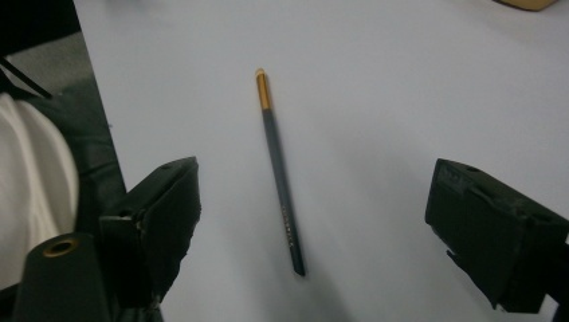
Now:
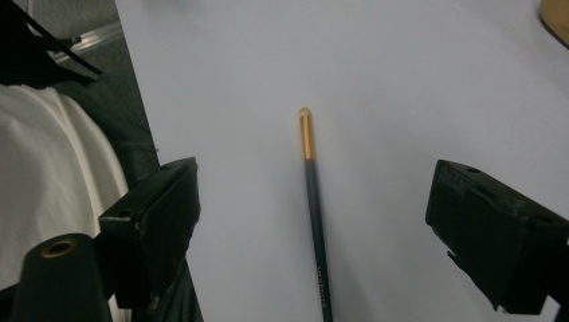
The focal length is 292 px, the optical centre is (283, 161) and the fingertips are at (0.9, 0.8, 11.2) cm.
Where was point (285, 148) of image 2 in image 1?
[242, 106]
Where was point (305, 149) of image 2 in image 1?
[263, 101]
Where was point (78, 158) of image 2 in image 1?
[23, 150]
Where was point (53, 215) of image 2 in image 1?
out of view
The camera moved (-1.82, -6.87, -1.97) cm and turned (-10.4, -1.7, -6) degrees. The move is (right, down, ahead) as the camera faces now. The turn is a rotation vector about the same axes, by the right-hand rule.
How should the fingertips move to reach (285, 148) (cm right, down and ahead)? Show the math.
In image 1: (242, 106)
Lens distortion: small
With the camera's turn undone = (242, 106) rotated by (10.4, 1.7, 6) degrees = (258, 45)
Shift in y = 45 - 148 = -103 px
Pixels from centre = 45 - 161 = -116 px
Depth = (focal length · move down - pixels from centre · move ahead) / shift = (292 · (-6.87) - (-116) · (-1.97)) / (-103) = (-2006.04 - 228.52) / (-103) = -2234.56 / (-103) = 21.7 cm
Right of the camera = (x - centre x) · depth / focal length = (285 - 283) · 21.7 / 292 = 0.1 cm
Down from the camera = (y - centre y) · depth / focal length = (148 - 161) · 21.7 / 292 = -1.0 cm
From the fingertips = (right, down, depth) - fingertips = (0.1, -1.0, 21.7) - (0.9, 0.8, 11.2) = (-0.8, -1.8, 10.5) cm
Would the fingertips close on that exact spot? no
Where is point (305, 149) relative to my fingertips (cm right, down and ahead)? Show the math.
In image 1: (263, 101)
Lens distortion: small
With the camera's turn undone = (263, 101) rotated by (10.4, 1.7, 6) degrees = (280, 42)
Shift in y = 42 - 149 = -107 px
Pixels from centre = 42 - 161 = -119 px
Depth = (focal length · move down - pixels from centre · move ahead) / shift = (292 · (-6.87) - (-119) · (-1.97)) / (-107) = (-2006.04 - 234.43) / (-107) = -2240.47 / (-107) = 20.9 cm
Right of the camera = (x - centre x) · depth / focal length = (305 - 283) · 20.9 / 292 = 1.6 cm
Down from the camera = (y - centre y) · depth / focal length = (149 - 161) · 20.9 / 292 = -0.9 cm
From the fingertips = (right, down, depth) - fingertips = (1.6, -0.9, 20.9) - (0.9, 0.8, 11.2) = (0.7, -1.7, 9.7) cm
Would the fingertips close on that exact spot? no
